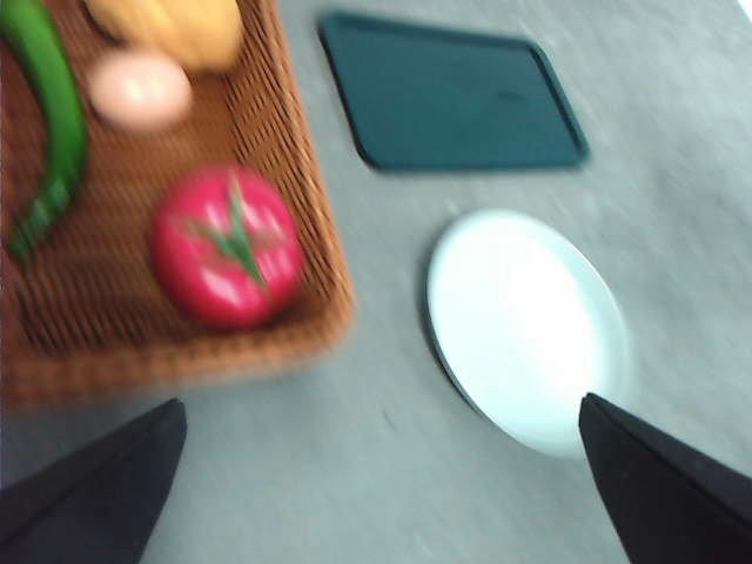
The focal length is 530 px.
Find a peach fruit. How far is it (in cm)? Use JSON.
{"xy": [140, 88], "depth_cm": 32.2}
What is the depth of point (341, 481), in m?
0.324
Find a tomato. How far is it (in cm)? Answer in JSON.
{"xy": [225, 243], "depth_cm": 27.5}
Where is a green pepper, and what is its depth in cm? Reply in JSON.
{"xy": [53, 131], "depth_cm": 29.9}
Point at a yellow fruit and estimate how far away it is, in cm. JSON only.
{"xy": [170, 27], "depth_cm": 33.3}
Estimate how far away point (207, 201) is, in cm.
27.8
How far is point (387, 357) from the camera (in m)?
0.370
